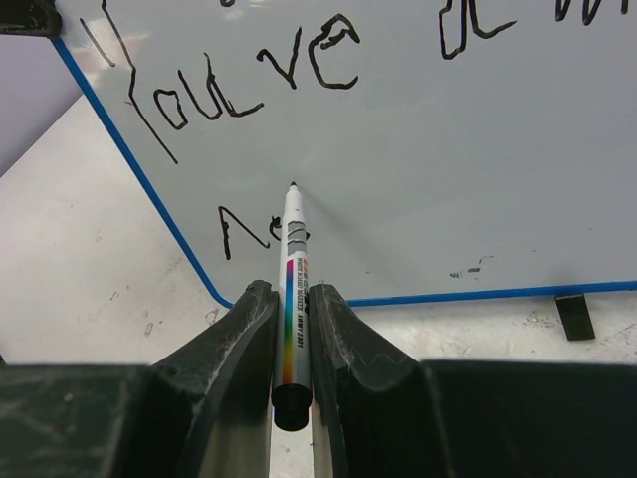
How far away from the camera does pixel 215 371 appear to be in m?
0.072

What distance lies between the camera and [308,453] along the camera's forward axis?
0.825 feet

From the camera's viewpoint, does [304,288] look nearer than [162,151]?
Yes

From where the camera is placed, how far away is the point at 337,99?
0.636 ft

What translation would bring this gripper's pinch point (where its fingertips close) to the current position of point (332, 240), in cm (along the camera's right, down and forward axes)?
(1.7, -1.7, 9.8)

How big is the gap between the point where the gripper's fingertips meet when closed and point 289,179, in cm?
9.1

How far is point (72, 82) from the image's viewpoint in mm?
628

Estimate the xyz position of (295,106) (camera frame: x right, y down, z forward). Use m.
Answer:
(-0.011, -0.061, 0.199)

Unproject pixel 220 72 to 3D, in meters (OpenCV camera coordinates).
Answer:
(-0.045, -0.076, 0.195)

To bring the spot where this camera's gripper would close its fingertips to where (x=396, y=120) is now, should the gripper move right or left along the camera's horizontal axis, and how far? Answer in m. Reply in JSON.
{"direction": "right", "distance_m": 0.044}

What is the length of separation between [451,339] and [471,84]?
5.78 inches

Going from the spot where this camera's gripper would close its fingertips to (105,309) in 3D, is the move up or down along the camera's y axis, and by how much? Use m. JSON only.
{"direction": "down", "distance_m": 0.044}

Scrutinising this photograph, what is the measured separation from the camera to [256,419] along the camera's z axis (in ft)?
0.252

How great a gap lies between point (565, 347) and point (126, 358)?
0.304m

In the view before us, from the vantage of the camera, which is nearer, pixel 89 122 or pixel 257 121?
pixel 257 121

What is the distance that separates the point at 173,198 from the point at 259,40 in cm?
10.5

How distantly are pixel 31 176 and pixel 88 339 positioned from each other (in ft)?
1.025

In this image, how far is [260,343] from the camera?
0.091 m

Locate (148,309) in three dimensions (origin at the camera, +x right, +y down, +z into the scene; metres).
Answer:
(-0.142, 0.059, 0.355)

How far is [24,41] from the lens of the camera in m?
0.564

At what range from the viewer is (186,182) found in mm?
237

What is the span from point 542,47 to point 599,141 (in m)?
0.047

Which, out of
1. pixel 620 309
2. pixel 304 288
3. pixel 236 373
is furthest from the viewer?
pixel 620 309

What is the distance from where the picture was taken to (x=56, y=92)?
615 mm

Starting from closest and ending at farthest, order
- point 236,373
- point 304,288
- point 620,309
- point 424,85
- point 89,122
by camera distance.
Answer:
1. point 236,373
2. point 304,288
3. point 424,85
4. point 620,309
5. point 89,122

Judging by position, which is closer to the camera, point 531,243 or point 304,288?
point 304,288

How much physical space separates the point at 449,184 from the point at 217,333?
0.505 feet
